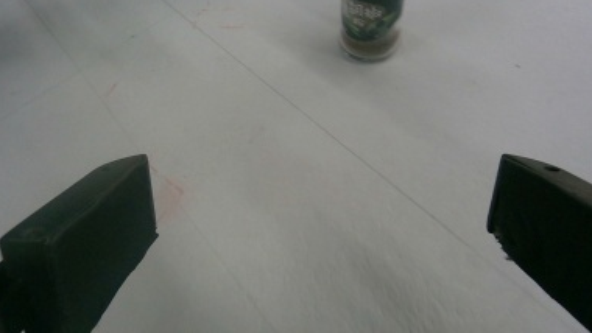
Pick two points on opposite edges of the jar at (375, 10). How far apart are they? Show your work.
Actual size ≈ 3.6 cm
Edges: (340, 10), (402, 10)
Size in the image = 402 - 340 = 62 px
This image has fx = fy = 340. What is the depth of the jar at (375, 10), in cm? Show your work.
Depth = focal length · actual size / size in the image = 340 · 3.6 / 62 = 19.7 cm
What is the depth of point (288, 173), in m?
0.19
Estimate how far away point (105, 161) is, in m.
0.22
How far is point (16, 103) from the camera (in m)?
0.26
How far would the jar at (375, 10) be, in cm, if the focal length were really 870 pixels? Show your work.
Depth = focal length · actual size / size in the image = 870 · 3.6 / 62 = 50.5 cm
